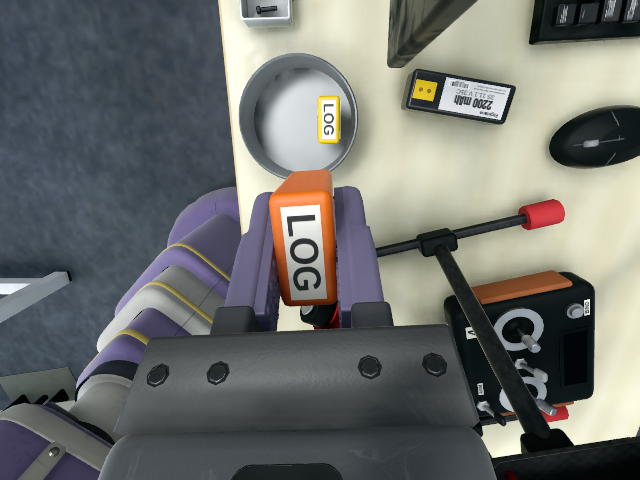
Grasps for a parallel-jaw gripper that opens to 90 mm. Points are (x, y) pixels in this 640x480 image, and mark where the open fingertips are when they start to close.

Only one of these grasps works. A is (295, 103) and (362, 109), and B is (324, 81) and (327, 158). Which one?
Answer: B

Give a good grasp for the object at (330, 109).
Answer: [[307, 121], [349, 121]]

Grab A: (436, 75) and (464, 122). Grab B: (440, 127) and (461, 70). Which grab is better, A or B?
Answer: B

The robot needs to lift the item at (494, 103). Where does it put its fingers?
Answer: [[444, 129], [461, 67]]

